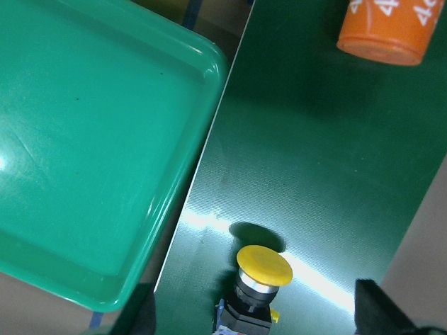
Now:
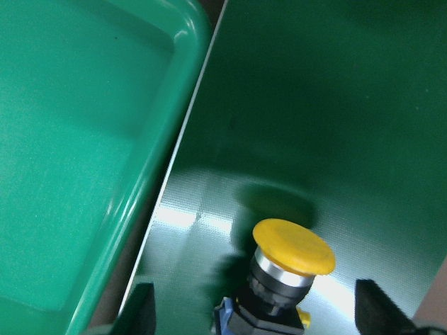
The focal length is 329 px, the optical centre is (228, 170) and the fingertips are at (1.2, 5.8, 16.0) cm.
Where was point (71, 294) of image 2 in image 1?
[124, 264]
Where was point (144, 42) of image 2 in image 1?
[183, 76]
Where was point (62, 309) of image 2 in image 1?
[117, 276]
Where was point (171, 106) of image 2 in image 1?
[200, 124]
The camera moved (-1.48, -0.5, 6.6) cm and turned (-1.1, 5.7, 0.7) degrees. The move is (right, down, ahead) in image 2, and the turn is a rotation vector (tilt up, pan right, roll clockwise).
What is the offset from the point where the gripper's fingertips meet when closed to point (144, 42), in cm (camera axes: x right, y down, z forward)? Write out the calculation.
Same point in image 1: (183, 76)
Lens distortion: small
Corrected for the turn = (183, 76) rotated by (1.1, -5.7, -0.7) degrees = (147, 68)
Shift in y = 68 - 42 = 26 px
Pixels from centre = 68 - 170 = -102 px
Depth = (focal length * move down - pixels from centre * move ahead) / shift = (329 * (-0.5) - (-102) * 6.6) / 26 = (-164.5 - (-673.2)) / 26 = 508.7 / 26 = 19.6 cm
Right of the camera = (x - centre x) * depth / focal length = (144 - 228) * 19.6 / 329 = -5.0 cm
Down from the camera = (y - centre y) * depth / focal length = (42 - 170) * 19.6 / 329 = -7.6 cm
Offset = (right, down, depth) - fingertips = (-5.0, -7.6, 19.6) - (1.2, 5.8, 16.0) = (-6.2, -13.4, 3.6) cm
If I closed now, would that point be between the fingertips? no
